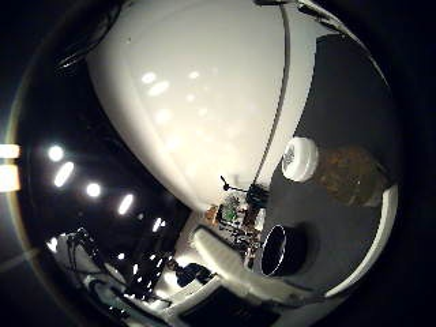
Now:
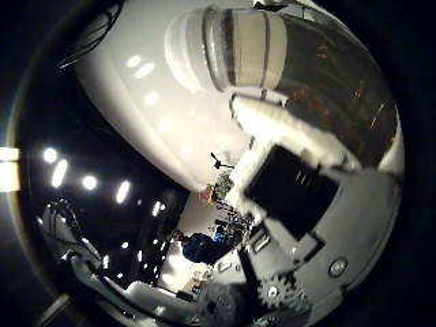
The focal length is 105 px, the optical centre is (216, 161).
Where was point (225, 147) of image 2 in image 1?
[234, 170]
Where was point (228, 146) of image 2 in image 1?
[237, 168]
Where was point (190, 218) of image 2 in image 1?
[189, 237]
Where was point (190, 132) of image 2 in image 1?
[201, 155]
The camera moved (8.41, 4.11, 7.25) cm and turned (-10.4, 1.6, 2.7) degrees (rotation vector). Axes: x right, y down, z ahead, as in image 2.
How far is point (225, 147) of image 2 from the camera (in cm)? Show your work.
In image 1: (234, 170)
Lens distortion: small
Without the rotation = (234, 170) rotated by (10.4, -1.6, -2.7) degrees = (231, 150)
Shift in x = 231 - 225 = 6 px, too small to triangulate
Depth by eye ≈ 119.0 cm
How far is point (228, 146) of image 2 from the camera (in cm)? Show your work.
In image 1: (237, 168)
Lens distortion: small
Without the rotation = (237, 168) rotated by (10.4, -1.6, -2.7) degrees = (234, 148)
Shift in x = 234 - 228 = 6 px, too small to triangulate
Depth by eye ≈ 115.1 cm
